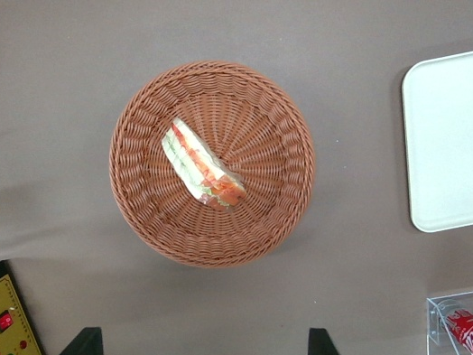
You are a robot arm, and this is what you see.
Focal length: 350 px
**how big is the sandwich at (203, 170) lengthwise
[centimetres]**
It's 14.3 cm long.

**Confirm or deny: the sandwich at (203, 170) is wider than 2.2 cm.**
Yes.

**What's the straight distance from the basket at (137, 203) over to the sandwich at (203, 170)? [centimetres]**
The distance is about 14.8 cm.

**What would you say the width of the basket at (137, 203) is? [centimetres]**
Close to 29.2 cm.

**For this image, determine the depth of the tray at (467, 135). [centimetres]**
Roughly 54.3 cm.

